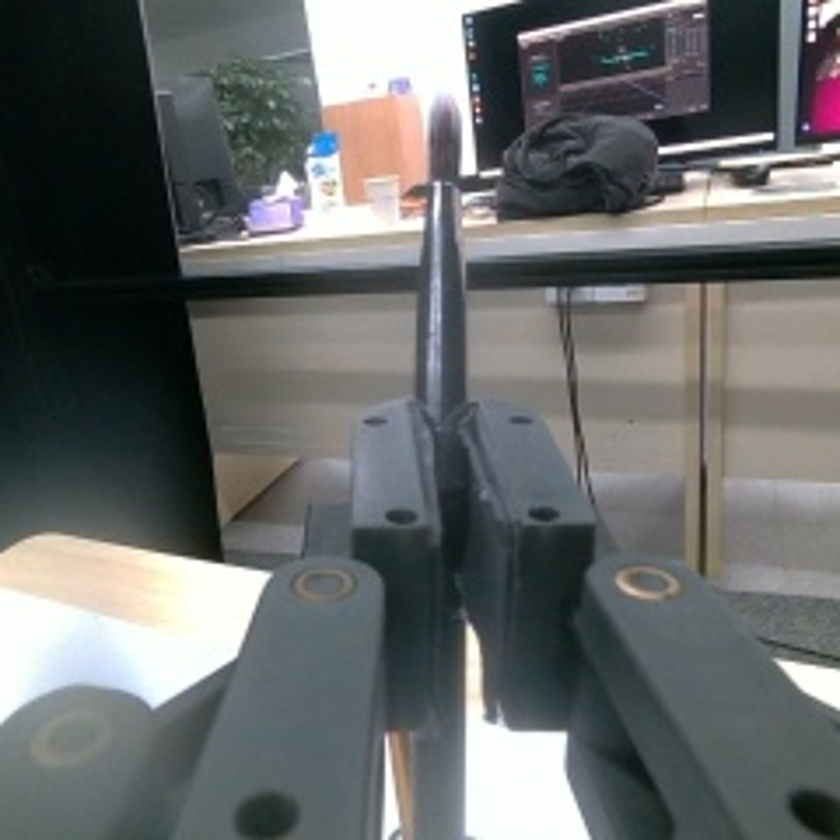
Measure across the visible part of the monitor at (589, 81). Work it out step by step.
Real span: about 59.1 cm
Edge pixels: (470, 88), (774, 71)
Span in pixels = sqrt((774 - 470)^2 + (88 - 71)^2) = 304 px
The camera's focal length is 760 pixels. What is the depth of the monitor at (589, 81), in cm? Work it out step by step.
Depth = focal length * real span / span in pixels = 760 * 59.1 / 304 = 147.8 cm
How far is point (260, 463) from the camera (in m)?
2.151
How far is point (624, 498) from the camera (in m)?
1.604
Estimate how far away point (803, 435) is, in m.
1.324
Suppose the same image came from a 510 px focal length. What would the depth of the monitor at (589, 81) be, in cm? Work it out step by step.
Depth = focal length * real span / span in pixels = 510 * 59.1 / 304 = 99.1 cm
